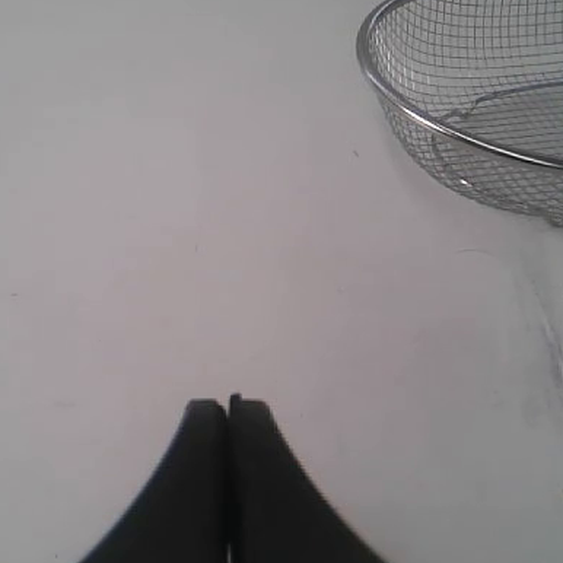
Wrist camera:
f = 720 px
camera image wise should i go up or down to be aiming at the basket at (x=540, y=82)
Up
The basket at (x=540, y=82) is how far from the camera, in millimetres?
447 mm
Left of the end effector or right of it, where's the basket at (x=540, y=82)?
Right
